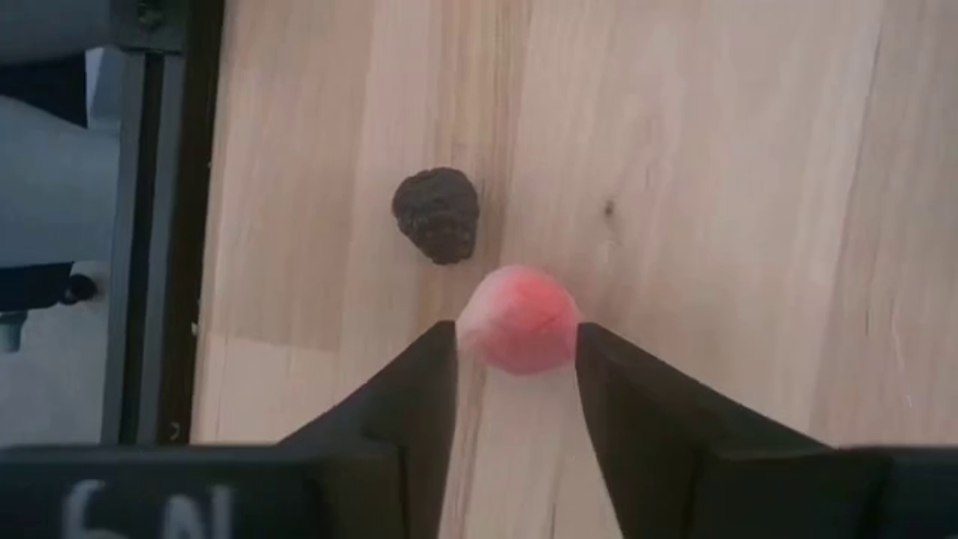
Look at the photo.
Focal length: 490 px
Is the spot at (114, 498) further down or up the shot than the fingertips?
down
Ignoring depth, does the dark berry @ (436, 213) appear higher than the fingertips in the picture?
yes
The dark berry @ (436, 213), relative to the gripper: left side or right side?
left
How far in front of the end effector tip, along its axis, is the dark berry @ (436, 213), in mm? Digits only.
25
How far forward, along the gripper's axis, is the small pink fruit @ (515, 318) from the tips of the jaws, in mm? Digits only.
13
